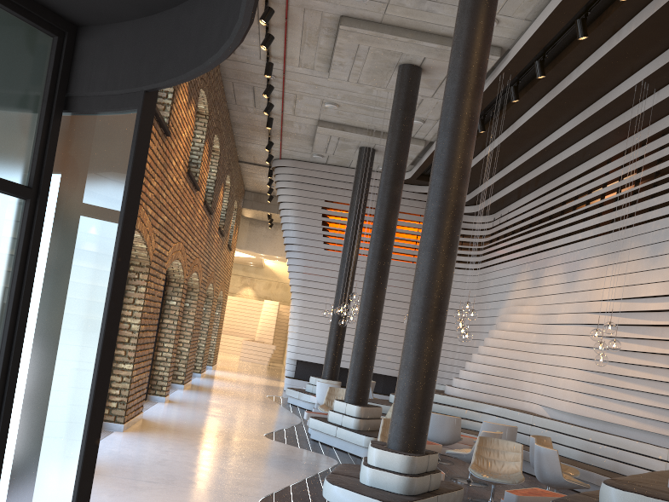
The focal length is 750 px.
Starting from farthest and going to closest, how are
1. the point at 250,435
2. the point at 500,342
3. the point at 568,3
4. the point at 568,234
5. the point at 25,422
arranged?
the point at 500,342
the point at 568,234
the point at 250,435
the point at 568,3
the point at 25,422

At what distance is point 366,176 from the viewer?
17.1m

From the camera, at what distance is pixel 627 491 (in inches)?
211

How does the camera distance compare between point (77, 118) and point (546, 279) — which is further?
point (546, 279)

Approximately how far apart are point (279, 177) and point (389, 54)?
918 centimetres

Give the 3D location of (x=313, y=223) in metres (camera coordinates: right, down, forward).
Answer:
(-0.57, -0.71, 20.20)

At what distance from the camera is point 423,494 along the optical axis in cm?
686

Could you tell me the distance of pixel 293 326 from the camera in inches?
801

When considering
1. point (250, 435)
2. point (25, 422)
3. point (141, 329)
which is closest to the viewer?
point (25, 422)

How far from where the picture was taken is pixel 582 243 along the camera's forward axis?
12566 millimetres

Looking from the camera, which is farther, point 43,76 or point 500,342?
point 500,342

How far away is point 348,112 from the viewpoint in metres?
15.4

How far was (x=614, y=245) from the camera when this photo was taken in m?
11.3

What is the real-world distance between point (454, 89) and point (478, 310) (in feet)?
37.5

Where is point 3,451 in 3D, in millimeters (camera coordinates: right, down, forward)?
(-1295, 782, 2881)

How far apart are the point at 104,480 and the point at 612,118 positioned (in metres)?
8.89

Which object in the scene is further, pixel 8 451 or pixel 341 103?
pixel 341 103

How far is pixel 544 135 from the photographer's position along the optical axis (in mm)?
13508

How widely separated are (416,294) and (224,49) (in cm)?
514

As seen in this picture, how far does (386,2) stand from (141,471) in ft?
22.1

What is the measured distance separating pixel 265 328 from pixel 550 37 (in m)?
26.5

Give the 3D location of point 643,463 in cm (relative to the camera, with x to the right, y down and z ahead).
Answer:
(435, 297, 1029)

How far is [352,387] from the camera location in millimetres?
11362
